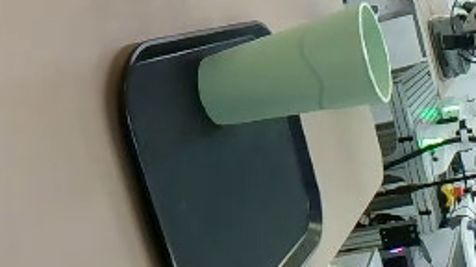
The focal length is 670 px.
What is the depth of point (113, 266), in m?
0.436
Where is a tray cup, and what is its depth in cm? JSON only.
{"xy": [295, 63], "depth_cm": 54.6}
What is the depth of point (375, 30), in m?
0.587
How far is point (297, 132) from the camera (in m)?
0.782
